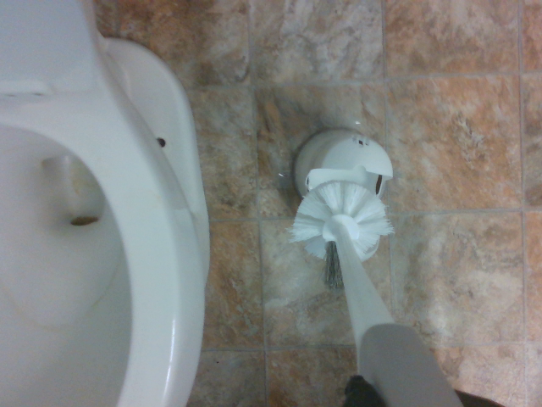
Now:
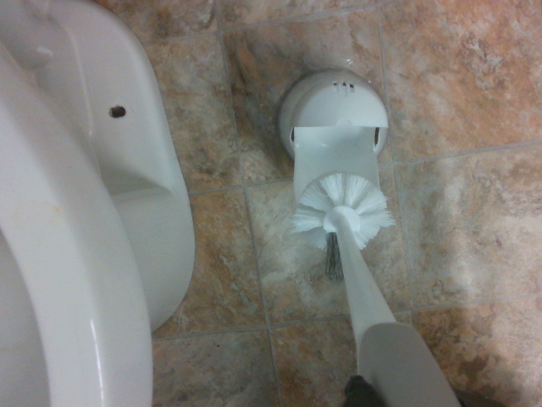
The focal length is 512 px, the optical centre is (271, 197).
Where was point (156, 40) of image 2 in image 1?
[196, 86]
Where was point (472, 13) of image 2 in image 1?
[463, 96]
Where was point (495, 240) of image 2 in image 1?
[468, 291]
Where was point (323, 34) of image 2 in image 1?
[339, 99]
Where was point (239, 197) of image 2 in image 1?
[252, 228]
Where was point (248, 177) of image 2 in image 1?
[263, 212]
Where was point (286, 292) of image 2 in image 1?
[284, 318]
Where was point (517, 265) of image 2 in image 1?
[486, 314]
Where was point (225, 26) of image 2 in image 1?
[257, 82]
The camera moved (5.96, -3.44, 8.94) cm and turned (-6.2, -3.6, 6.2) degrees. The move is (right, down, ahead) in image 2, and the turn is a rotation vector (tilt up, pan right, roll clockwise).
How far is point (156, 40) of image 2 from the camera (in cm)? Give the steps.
Match in image 1: (196, 86)
Lens distortion: small
Without the rotation = (196, 86) rotated by (6.2, 3.6, -6.2) degrees = (212, 35)
Parallax in x = 212 - 156 = 56 px
Pixels from centre = 212 - 271 = -59 px
Depth = (focal length · move right - pixels from centre · move ahead) / parallax = (512 · 5.96 - (-59) · 8.94) / 56 = (3051.52 - (-527.46)) / 56 = 3578.98 / 56 = 63.9 cm
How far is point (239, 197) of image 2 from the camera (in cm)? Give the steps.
Match in image 1: (252, 228)
Lens distortion: small
Without the rotation = (252, 228) rotated by (6.2, 3.6, -6.2) degrees = (285, 173)
Parallax in x = 285 - 239 = 46 px
Pixels from centre = 285 - 271 = 14 px
Depth = (focal length · move right - pixels from centre · move ahead) / parallax = (512 · 5.96 - 14 · 8.94) / 46 = (3051.52 - 125.16) / 46 = 2926.36 / 46 = 63.6 cm
